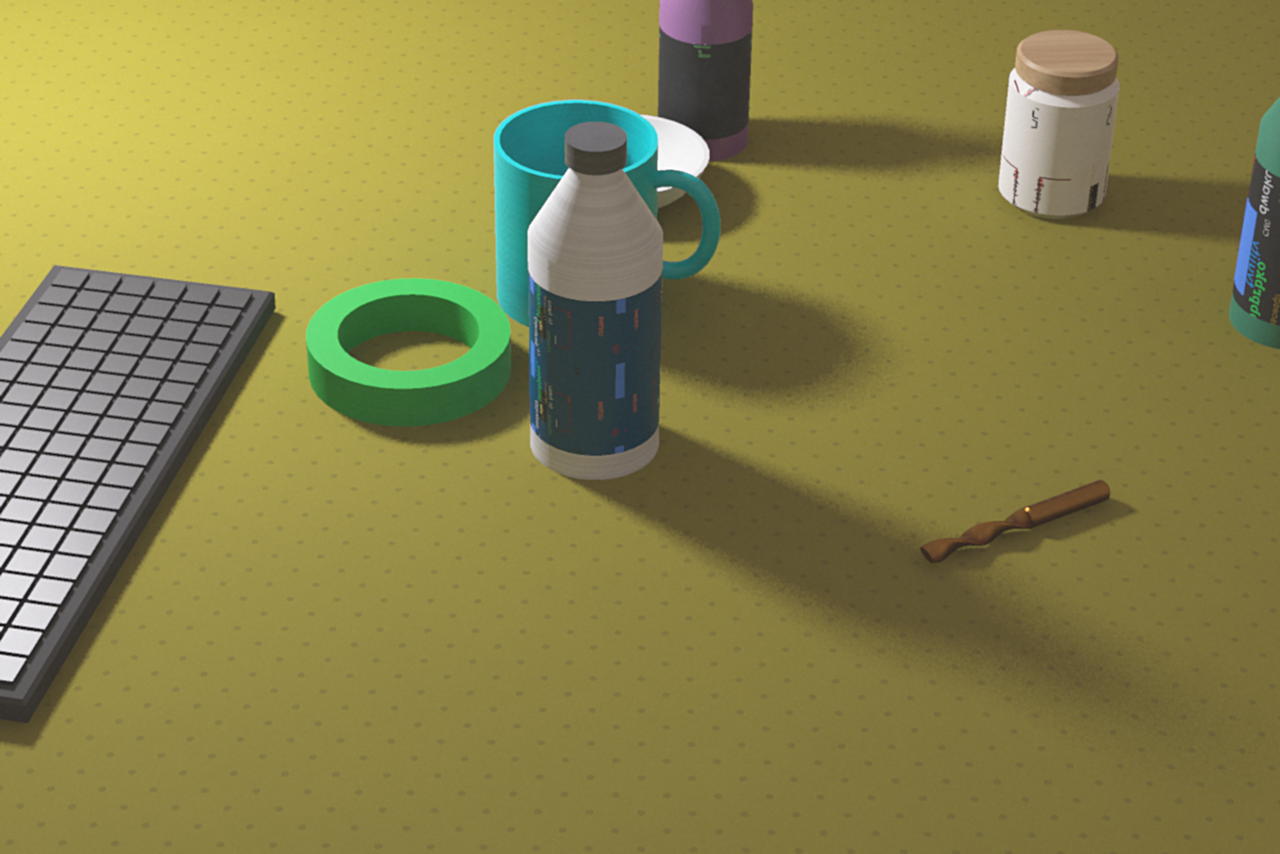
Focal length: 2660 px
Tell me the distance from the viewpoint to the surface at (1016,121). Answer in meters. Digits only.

1.56

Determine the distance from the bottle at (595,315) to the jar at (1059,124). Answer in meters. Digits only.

0.37

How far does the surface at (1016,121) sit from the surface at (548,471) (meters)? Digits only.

0.39

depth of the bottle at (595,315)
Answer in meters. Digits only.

1.30

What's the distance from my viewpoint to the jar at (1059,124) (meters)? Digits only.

1.54

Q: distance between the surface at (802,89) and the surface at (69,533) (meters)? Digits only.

0.63

